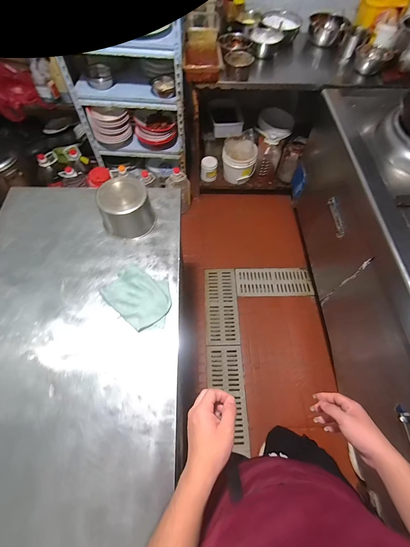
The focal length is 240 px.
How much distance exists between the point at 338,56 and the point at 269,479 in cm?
210.7

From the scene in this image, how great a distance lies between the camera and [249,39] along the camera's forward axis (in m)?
1.321

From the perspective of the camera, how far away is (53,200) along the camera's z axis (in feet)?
2.818

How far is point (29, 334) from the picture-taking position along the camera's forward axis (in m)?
0.636

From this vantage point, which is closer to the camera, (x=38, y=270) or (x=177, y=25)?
(x=38, y=270)

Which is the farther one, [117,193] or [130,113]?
[130,113]

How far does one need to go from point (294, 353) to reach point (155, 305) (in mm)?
1055

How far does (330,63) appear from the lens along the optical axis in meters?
1.546

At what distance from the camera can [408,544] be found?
0.755ft

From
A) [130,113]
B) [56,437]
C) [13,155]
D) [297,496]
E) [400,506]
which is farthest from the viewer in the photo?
[13,155]

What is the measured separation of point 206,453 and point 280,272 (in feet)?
4.807

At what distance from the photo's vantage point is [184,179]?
1.647 m

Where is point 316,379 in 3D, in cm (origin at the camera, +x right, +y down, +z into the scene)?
(59.8, 56.5, 130.6)

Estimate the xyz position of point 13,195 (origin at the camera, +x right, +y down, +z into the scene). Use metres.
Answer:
(-0.657, -0.268, 0.835)

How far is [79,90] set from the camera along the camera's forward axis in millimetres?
1369

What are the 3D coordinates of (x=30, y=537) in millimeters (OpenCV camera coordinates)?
(-340, 514, 474)

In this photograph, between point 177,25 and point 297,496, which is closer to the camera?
point 297,496

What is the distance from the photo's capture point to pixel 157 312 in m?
0.659

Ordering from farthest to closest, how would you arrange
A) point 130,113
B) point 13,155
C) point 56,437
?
point 13,155
point 130,113
point 56,437

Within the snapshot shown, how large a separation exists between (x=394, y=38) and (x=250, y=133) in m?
0.826

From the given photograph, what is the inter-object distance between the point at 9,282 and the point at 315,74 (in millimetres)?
2025

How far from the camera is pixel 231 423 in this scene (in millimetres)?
404

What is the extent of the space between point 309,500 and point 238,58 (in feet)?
5.487
